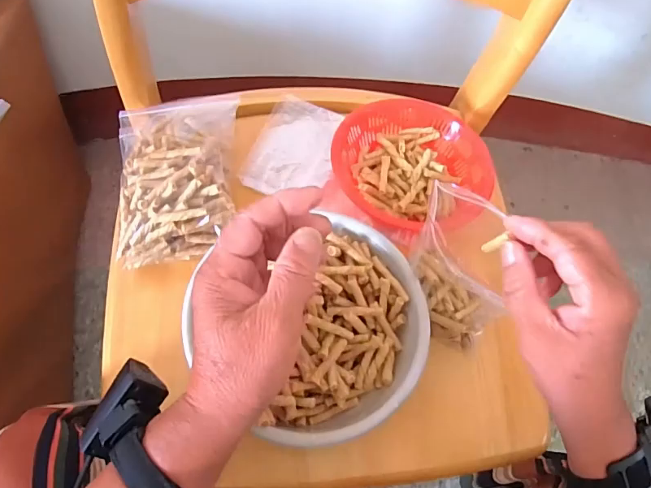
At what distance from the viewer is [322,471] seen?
1.297ft

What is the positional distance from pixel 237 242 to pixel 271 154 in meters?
0.27

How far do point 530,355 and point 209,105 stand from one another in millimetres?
385

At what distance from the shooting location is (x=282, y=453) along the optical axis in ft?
1.30

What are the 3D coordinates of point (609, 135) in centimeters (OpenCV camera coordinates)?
(66.9, -29.0, 105.4)

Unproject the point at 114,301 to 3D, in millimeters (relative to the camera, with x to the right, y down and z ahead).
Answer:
(-199, 47, 440)

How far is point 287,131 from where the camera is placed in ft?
1.79

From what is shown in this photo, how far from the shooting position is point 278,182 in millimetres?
512

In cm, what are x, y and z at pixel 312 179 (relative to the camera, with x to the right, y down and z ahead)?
(-1.4, -6.7, 51.1)

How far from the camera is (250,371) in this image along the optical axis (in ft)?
0.84

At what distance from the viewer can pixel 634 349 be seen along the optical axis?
922 mm

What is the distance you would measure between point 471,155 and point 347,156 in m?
0.13

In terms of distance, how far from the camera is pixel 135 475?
0.24 meters

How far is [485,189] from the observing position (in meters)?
0.48

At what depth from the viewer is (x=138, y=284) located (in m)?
0.45
